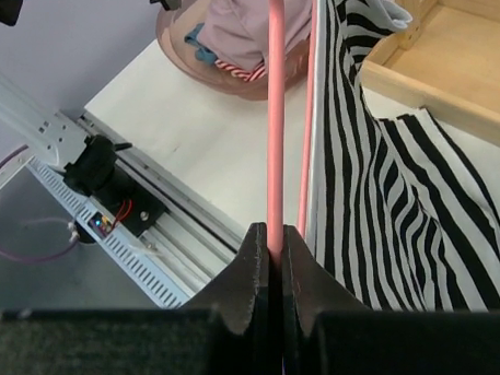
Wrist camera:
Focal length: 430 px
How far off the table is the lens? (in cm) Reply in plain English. It's 56.7cm up.
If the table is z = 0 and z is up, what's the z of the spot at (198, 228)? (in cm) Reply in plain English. It's 0.0cm up.
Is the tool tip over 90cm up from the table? nope
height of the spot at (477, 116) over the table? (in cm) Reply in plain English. It's 4.5cm up.
